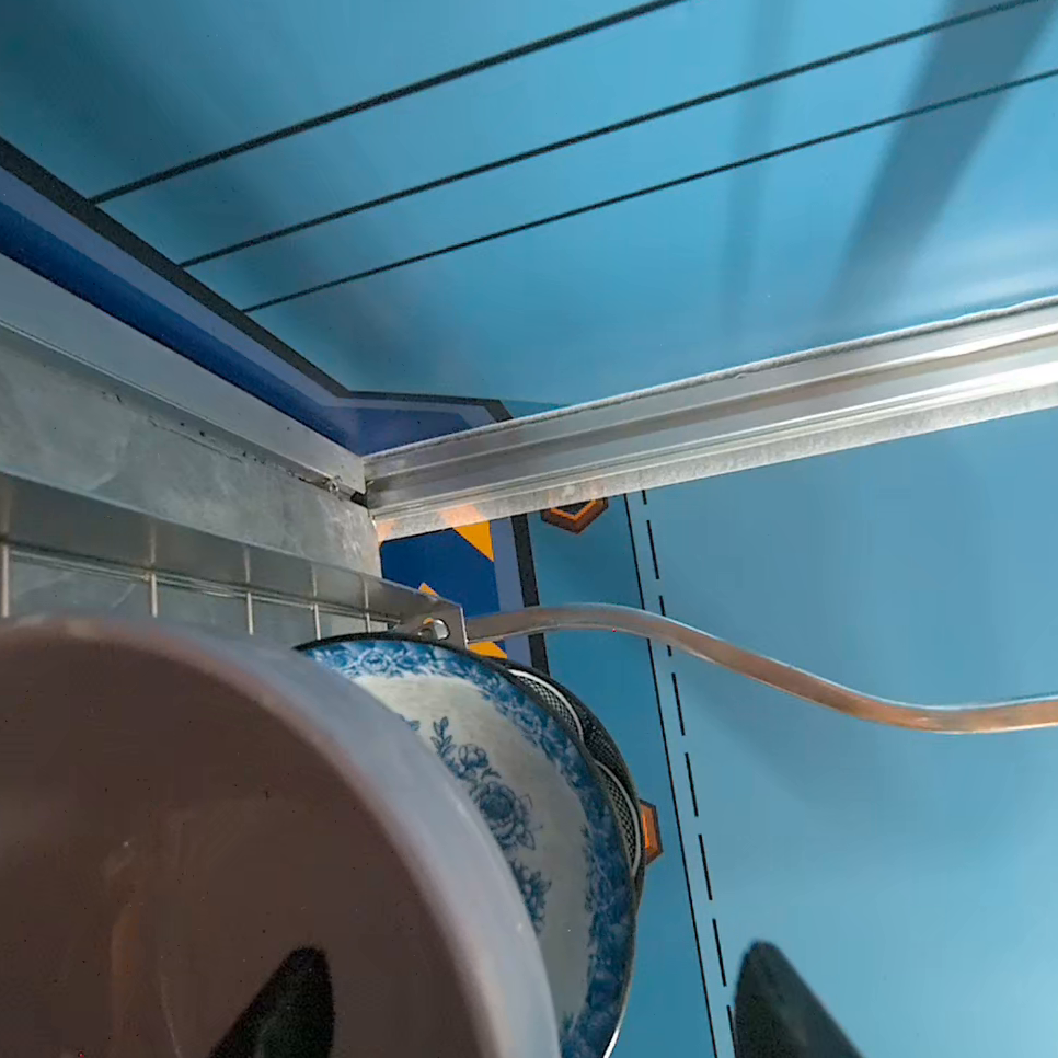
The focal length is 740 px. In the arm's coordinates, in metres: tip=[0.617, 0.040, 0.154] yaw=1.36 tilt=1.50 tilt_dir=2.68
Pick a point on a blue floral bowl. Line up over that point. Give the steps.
Blue floral bowl: at (519, 761)
Where the gripper would land: (14, 1047)
Offset right in the picture ≈ 0.061 m
Offset up in the picture ≈ 0.078 m
Picture right, in the arm's axes = (cos(yaw), sin(yaw)) = (cos(1.36), sin(1.36)) = (0.209, 0.978)
Picture up, in the arm's axes = (-sin(yaw), cos(yaw)) = (-0.978, 0.209)
Move = offset right * picture right + offset up * picture up = 0.061 * (0.209, 0.978) + 0.078 * (-0.978, 0.209) = (-0.064, 0.076) m
Target = tip + move = (0.617, 0.040) + (-0.064, 0.076) = (0.553, 0.116) m
Length of the move = sqrt((-0.064)^2 + 0.076^2) = 0.099 m
Lined up before moving (within 0.02 m)? 0.099 >= 0.02, so no
